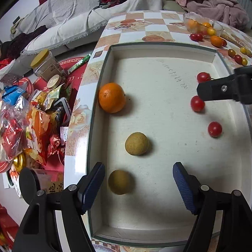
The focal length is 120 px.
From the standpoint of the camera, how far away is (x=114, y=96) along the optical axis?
13.8 centimetres

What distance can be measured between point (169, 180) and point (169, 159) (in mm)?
25

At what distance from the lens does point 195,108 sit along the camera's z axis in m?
0.136

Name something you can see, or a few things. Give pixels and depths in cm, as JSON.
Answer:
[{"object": "orange", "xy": [112, 97], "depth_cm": 13.7}]

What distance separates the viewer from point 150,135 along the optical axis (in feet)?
0.482

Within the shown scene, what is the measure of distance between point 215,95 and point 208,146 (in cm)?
7.9

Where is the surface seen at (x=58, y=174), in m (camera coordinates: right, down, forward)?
(-0.217, 0.147, 0.313)

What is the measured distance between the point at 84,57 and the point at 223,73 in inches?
23.32

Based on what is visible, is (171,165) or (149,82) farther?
(149,82)

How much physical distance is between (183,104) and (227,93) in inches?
3.50

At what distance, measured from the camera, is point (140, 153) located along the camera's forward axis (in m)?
0.126

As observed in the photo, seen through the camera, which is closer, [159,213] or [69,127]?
[159,213]

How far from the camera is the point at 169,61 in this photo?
18.7cm

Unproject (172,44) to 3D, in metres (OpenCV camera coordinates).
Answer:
(0.079, -0.149, 0.168)

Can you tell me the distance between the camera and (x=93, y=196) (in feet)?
0.257

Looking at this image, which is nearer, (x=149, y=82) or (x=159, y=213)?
(x=159, y=213)

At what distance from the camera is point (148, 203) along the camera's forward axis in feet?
0.391

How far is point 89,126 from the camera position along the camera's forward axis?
131 millimetres
